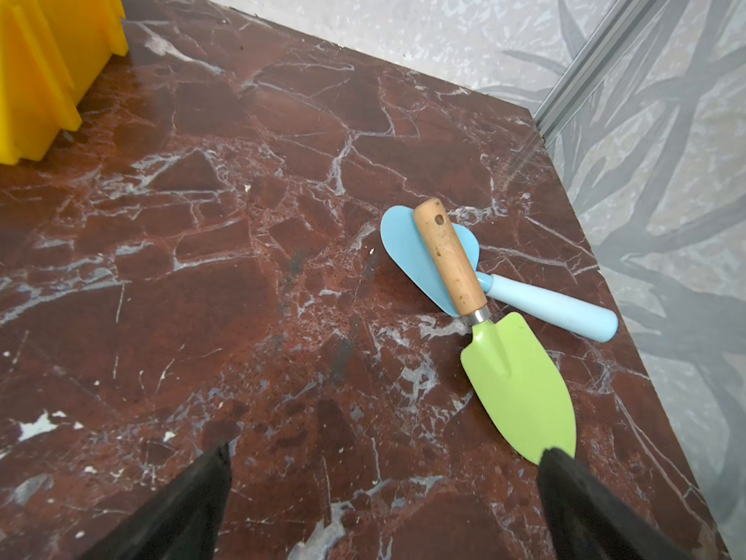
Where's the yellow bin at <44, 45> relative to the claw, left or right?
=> left
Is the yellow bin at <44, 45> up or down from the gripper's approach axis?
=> up
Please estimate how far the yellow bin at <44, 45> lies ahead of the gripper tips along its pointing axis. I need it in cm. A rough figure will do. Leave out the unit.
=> 15
